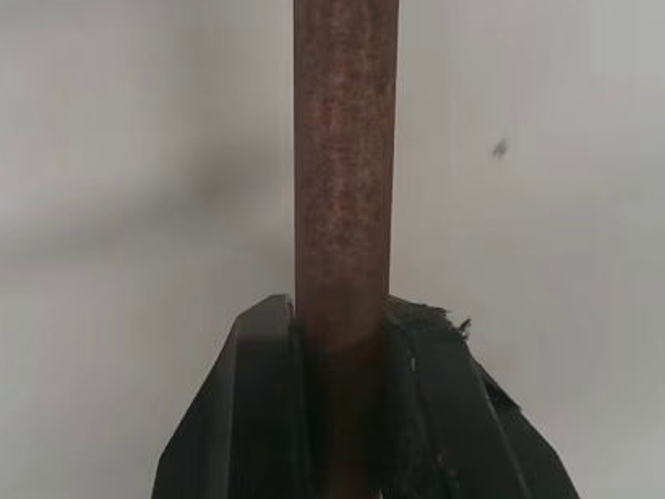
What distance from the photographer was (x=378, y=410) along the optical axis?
0.085 m

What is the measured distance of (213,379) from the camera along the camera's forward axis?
0.246 ft

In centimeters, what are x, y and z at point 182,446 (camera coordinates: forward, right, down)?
(6.7, -1.6, 2.1)

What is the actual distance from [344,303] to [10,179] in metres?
0.079

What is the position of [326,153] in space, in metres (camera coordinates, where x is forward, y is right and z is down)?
(0.078, -0.001, -0.012)

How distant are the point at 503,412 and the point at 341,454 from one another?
24 millimetres

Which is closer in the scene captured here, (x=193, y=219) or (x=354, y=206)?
(x=354, y=206)

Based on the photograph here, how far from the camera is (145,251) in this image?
0.415 feet

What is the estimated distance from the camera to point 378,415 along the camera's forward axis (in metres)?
0.085

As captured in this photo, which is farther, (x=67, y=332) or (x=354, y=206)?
(x=67, y=332)

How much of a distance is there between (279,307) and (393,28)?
0.039m

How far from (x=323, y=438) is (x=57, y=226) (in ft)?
0.239

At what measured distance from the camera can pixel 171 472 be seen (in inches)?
2.55

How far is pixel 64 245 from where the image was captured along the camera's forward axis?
124mm

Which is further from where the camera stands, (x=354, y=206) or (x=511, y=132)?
(x=511, y=132)

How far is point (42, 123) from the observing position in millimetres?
122

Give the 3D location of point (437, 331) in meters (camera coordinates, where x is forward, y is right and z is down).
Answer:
(0.082, 0.013, 0.010)

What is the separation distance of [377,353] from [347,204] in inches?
0.78

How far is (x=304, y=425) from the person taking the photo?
0.222 feet

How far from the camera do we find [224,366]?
76 mm
